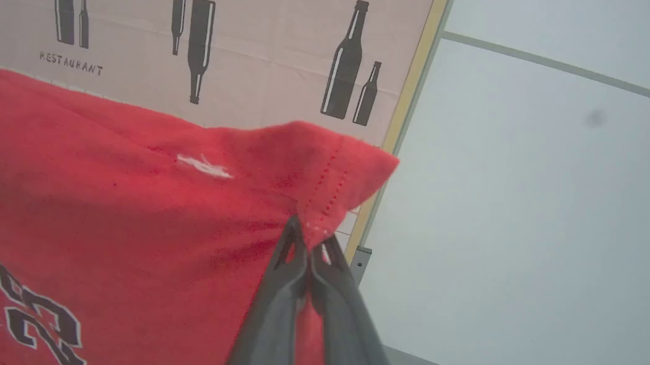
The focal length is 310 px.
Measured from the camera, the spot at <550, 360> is 33.6 inches away.
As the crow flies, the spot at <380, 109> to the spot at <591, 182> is 20.6 inches.
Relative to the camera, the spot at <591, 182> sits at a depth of 27.7 inches.
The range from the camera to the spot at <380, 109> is 22.0 inches.
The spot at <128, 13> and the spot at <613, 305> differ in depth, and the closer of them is the spot at <128, 13>.
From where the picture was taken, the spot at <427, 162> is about 28.7 inches away.
